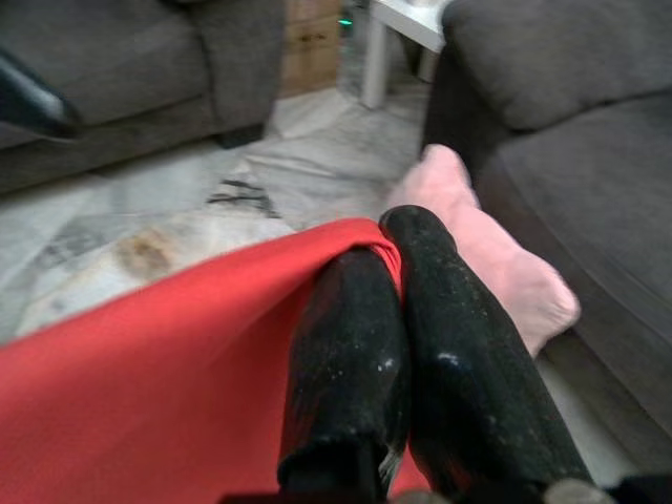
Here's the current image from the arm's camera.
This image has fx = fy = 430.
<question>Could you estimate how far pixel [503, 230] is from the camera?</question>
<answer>Approximately 74.2 cm.</answer>
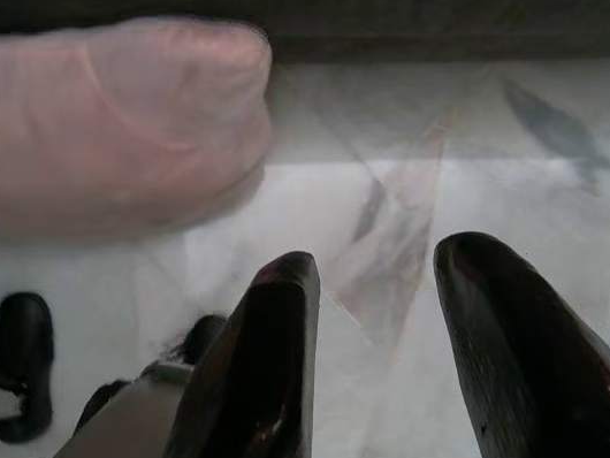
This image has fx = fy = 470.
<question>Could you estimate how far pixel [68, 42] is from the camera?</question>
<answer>Approximately 32.1 cm.</answer>
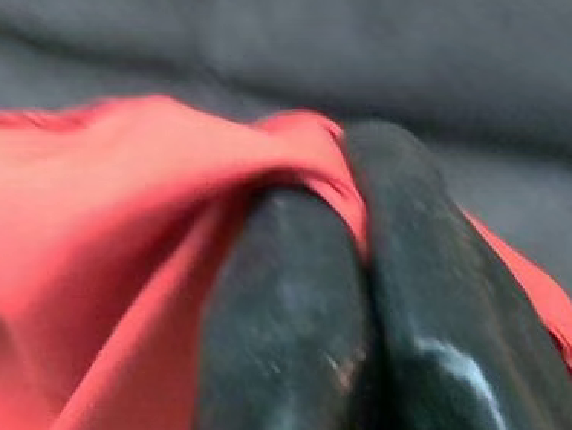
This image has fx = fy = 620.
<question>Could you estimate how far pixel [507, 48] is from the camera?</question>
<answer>Approximately 43.4 cm.</answer>
